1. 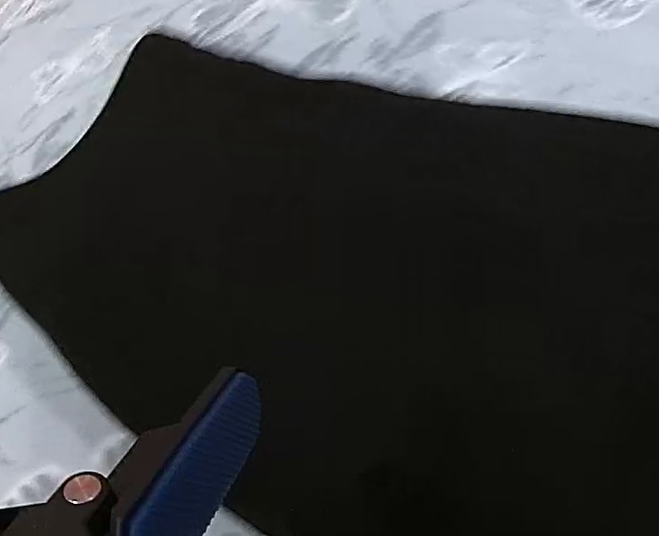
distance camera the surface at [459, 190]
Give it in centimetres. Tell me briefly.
21.1 cm, roughly.
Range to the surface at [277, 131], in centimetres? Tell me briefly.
Maybe 24.0 cm.
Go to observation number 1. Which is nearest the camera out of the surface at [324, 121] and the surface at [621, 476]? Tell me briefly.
The surface at [621, 476] is closer.
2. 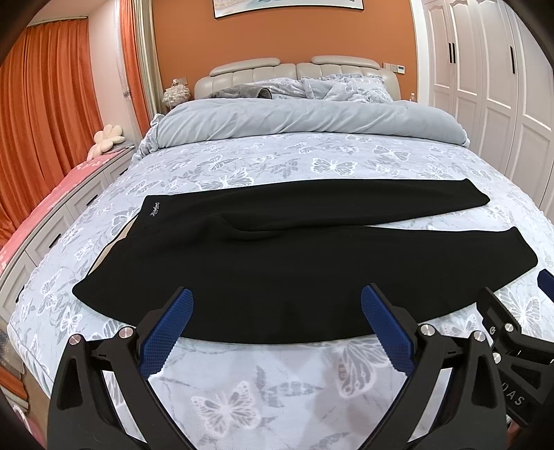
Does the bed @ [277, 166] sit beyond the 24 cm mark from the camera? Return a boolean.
True
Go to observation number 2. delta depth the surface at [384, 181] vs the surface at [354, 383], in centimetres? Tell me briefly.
Approximately 28.4 cm.
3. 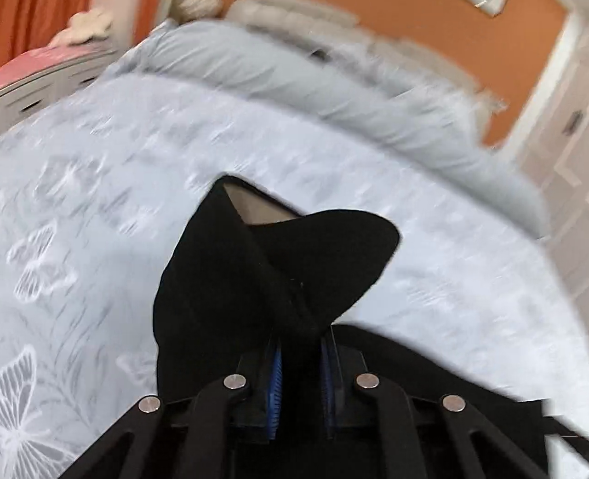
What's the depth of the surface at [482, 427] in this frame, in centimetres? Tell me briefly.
Roughly 4.8 cm from the viewpoint.
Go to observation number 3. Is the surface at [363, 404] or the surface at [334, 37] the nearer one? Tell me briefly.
the surface at [363, 404]
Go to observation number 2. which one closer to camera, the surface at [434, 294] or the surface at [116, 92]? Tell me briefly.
the surface at [434, 294]
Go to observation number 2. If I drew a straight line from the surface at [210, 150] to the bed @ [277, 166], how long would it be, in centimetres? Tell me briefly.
roughly 38.9 cm
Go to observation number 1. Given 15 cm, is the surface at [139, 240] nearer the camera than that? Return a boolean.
False
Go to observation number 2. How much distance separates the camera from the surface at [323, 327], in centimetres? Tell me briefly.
Roughly 21.7 cm.
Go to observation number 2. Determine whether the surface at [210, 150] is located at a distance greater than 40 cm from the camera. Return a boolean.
True
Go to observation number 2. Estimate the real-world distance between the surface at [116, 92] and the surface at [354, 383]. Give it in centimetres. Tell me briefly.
They're about 251.6 cm apart.
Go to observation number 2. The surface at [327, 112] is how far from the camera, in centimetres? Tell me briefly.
That's 83.2 cm.
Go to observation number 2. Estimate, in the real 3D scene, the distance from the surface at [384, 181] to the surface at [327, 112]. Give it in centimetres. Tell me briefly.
Close to 55.4 cm.
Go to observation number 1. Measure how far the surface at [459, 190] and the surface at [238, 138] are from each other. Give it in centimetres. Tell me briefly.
It comes to 10.0 cm.
